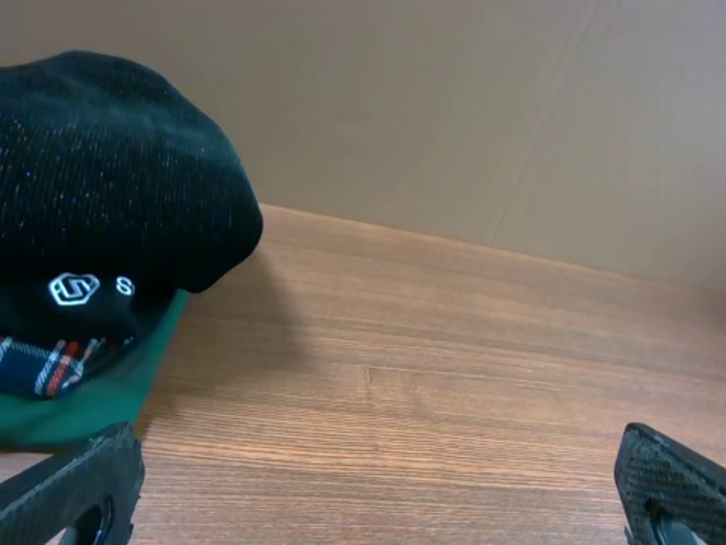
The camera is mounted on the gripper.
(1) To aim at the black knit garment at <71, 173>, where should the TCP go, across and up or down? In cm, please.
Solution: left: 15.8 cm; up: 0.9 cm
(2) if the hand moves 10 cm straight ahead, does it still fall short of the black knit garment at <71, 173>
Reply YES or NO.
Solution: YES
